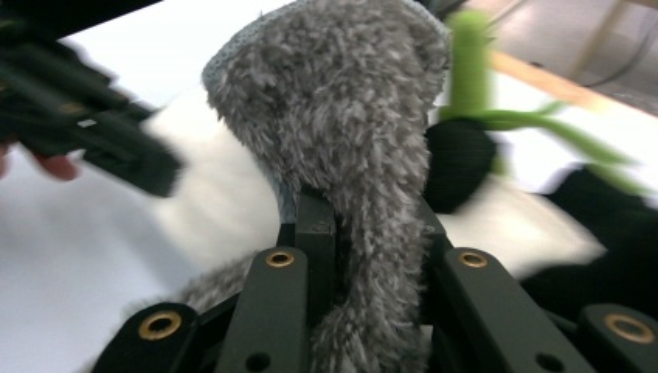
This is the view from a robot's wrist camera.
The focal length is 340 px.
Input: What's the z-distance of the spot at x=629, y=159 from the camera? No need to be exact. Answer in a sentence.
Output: It's roughly 267 millimeters from the lens.
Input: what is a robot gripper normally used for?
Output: it's used for grabbing, holding and moving things.
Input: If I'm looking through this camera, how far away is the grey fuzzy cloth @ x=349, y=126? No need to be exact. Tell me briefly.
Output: Approximately 79 millimeters.
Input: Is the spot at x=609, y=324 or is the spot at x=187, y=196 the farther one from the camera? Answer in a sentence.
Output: The spot at x=187, y=196 is further.
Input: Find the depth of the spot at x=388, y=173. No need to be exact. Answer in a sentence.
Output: Its depth is about 77 millimeters.
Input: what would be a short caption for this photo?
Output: robot gripper at work over a white table
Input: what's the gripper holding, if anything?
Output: something grey and fuzzy
